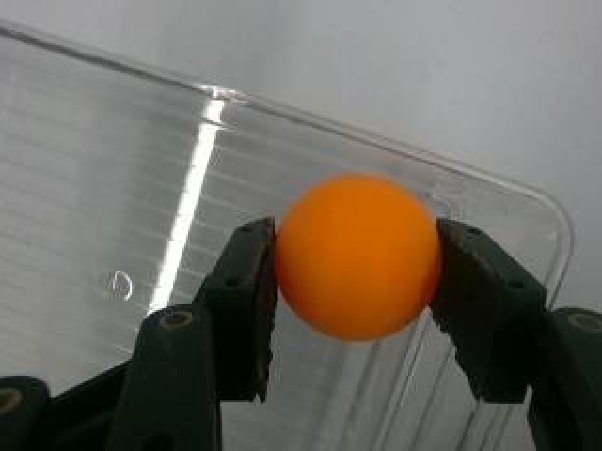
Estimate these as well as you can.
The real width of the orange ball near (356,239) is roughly 3.6 centimeters.
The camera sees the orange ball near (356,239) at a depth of 8.1 centimeters.
